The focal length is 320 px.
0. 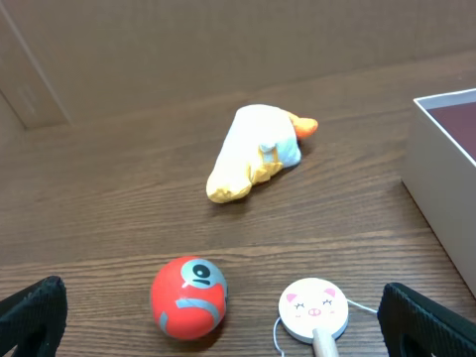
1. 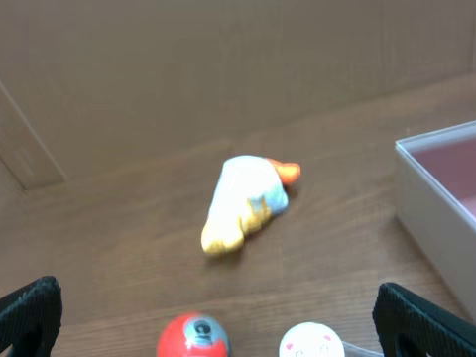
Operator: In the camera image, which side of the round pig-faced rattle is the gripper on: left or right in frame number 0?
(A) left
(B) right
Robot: (A)
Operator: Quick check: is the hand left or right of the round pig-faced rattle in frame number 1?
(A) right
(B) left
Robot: (B)
